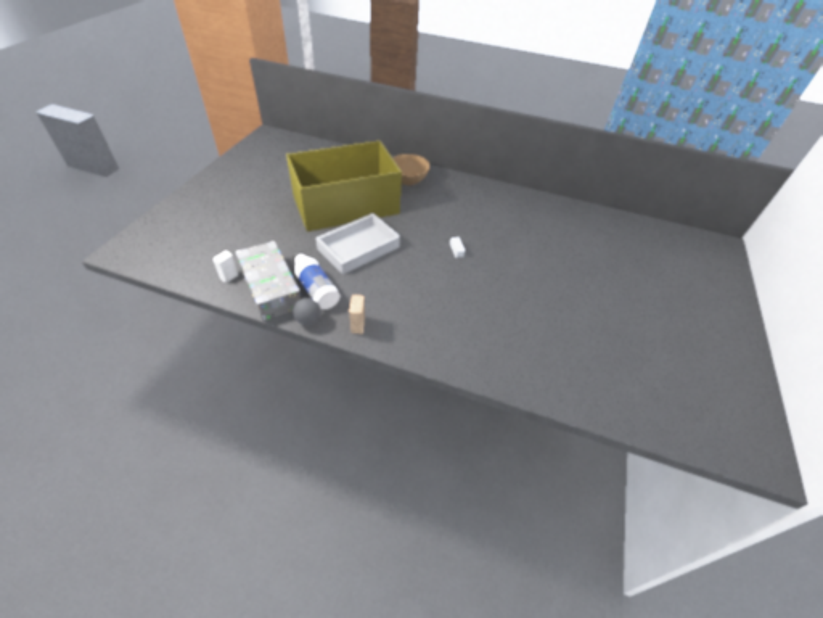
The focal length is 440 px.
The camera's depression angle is 48°.
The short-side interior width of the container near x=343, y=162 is 17.3 cm.
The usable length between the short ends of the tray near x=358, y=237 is 17.3 cm.
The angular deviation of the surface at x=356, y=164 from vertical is 0°.
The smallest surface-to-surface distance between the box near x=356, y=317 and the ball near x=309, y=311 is 6.9 cm.
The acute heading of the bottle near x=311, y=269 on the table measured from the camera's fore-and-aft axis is 36°.
